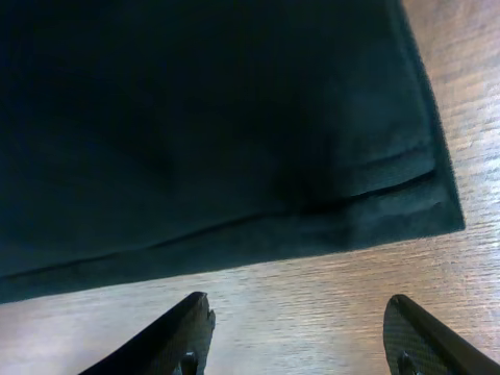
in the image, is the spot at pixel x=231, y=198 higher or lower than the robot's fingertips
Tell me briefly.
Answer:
The spot at pixel x=231, y=198 is higher in the image.
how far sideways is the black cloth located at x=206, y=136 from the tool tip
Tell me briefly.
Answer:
3.1 centimeters to the left, more or less.
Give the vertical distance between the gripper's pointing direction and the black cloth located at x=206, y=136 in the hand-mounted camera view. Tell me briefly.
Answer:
Approximately 3.8 centimeters up.
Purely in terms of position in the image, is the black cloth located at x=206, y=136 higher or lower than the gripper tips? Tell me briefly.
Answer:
In the image, the black cloth located at x=206, y=136 appears higher than the gripper tips.
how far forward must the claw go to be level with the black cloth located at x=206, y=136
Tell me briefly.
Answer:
About 4.0 centimeters.
